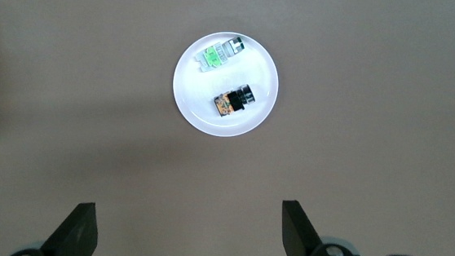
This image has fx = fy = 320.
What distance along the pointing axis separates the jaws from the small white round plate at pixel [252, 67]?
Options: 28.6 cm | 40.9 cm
40.9 cm
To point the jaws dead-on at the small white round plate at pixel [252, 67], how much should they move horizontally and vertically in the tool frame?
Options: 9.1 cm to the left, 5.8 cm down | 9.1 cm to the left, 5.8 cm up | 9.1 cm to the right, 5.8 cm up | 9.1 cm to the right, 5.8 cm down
9.1 cm to the right, 5.8 cm up
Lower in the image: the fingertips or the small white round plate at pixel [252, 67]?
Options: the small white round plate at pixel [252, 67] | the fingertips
the fingertips
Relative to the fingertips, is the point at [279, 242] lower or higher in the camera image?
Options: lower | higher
lower
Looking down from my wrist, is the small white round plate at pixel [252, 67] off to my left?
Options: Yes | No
No
